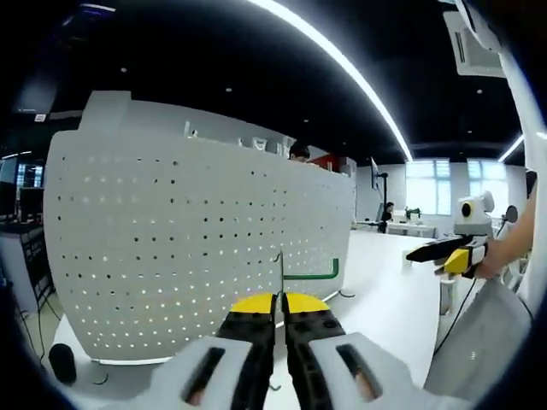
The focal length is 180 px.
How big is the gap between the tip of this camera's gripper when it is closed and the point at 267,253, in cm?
20.6

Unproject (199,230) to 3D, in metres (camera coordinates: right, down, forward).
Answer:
(-0.110, 0.031, 0.242)

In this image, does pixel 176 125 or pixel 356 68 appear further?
pixel 176 125

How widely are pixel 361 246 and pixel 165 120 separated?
116.97 inches

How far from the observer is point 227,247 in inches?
10.75

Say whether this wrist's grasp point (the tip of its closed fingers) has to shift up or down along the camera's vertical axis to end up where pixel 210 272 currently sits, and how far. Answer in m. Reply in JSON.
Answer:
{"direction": "down", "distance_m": 0.049}

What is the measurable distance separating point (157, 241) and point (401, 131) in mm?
4387

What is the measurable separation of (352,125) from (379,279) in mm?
3527

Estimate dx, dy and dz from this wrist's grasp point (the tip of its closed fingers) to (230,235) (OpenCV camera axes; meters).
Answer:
(-0.069, -0.009, 0.151)

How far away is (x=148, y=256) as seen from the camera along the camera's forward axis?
192mm

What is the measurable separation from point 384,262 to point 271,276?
2.508ft

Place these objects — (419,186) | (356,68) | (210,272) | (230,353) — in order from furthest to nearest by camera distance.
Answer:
(419,186) > (356,68) > (210,272) > (230,353)

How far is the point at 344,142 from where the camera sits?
4.05 meters

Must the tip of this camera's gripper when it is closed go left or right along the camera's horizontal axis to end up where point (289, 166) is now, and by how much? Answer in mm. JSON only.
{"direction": "right", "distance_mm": 29}

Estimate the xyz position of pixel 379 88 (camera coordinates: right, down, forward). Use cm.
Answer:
(159.4, -186.1, 200.2)

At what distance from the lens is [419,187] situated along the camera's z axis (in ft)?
14.37

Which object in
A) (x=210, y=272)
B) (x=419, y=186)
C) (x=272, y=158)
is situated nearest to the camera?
(x=210, y=272)

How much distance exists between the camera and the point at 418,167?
4398 millimetres

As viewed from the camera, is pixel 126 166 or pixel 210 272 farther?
pixel 210 272

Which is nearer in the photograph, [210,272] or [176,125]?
[210,272]

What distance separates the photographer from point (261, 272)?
31.8cm

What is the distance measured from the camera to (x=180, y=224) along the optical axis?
0.22 m

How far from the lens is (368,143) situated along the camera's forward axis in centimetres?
402.4

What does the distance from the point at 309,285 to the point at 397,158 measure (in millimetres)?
5947

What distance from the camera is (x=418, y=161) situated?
4389 mm

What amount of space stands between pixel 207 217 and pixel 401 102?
11.584 ft

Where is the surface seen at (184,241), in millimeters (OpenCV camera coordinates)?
(-129, 46, 228)
